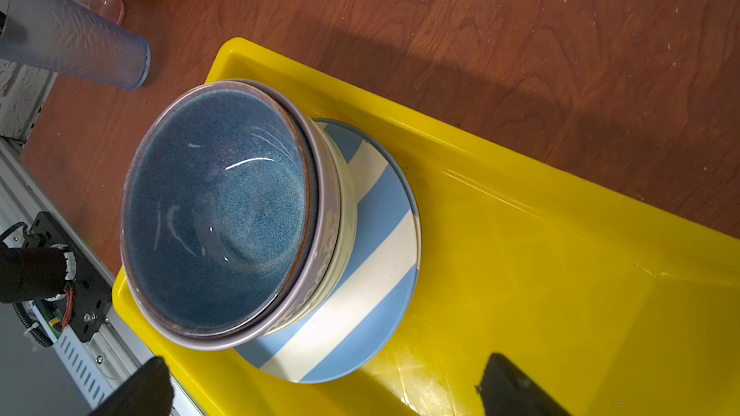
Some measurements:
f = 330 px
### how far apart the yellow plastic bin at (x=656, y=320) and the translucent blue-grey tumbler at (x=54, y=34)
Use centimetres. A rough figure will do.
57

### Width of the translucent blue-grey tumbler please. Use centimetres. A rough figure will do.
8

